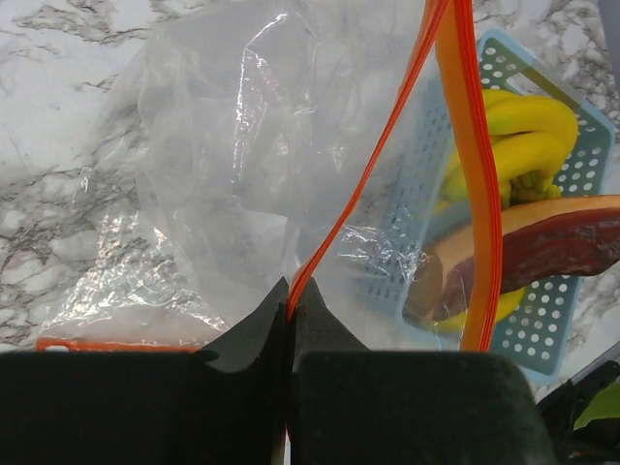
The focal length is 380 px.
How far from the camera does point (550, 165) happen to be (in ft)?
1.197

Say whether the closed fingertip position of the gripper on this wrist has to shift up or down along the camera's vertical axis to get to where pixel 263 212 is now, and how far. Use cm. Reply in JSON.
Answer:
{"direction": "up", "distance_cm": 4.1}

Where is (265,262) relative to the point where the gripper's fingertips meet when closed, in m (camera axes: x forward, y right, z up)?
(0.195, -0.036, -0.004)

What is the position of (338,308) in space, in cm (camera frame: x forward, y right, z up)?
(37.4, 2.5, -7.0)

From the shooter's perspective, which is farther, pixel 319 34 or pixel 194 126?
pixel 319 34

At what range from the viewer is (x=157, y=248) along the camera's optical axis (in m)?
0.315

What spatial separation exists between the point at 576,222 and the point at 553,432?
0.295 m

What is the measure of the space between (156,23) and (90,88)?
79 millimetres

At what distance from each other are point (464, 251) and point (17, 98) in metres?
0.370

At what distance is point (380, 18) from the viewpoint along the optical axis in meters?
0.397

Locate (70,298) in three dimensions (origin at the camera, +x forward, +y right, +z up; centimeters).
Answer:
(29.1, -18.8, -4.7)

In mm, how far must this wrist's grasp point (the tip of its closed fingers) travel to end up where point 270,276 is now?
200

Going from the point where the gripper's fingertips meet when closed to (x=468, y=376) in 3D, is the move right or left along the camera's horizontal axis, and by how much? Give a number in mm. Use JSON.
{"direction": "right", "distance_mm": 20}

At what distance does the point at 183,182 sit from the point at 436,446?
32.6 centimetres

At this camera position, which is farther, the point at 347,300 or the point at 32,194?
the point at 347,300

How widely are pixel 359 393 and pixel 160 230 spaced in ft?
1.036

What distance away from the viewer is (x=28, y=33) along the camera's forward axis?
283mm

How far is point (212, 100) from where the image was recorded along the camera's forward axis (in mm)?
340

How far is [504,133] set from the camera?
337 millimetres

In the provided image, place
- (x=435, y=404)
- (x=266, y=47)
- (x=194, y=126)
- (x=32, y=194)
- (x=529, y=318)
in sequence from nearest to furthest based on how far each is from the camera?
1. (x=435, y=404)
2. (x=32, y=194)
3. (x=194, y=126)
4. (x=266, y=47)
5. (x=529, y=318)

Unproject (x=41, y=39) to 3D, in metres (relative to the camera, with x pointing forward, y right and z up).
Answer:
(0.286, -0.207, 0.151)

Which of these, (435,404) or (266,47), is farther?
(266,47)

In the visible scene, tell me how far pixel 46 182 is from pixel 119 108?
8.0 centimetres

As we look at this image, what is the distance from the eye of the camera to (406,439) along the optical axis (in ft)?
0.094

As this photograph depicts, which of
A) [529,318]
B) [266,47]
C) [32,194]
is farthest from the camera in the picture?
[529,318]

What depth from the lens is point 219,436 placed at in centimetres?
4.4

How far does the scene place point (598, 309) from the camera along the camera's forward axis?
1.751 ft
